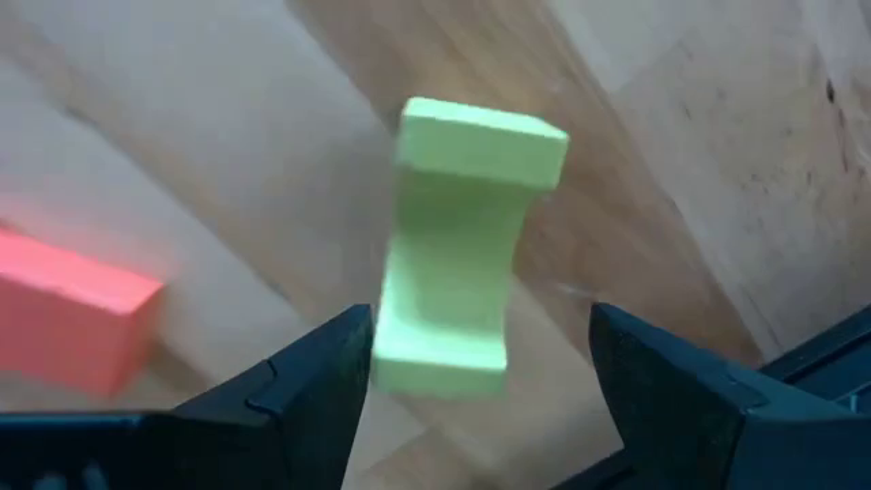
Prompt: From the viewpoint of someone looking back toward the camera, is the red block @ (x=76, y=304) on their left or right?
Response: right

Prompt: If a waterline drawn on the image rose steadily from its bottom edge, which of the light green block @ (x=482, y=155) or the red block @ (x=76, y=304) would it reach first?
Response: the red block

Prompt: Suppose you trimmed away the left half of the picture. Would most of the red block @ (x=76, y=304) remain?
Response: no

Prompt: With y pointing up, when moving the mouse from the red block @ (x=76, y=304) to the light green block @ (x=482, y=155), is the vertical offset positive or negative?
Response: positive

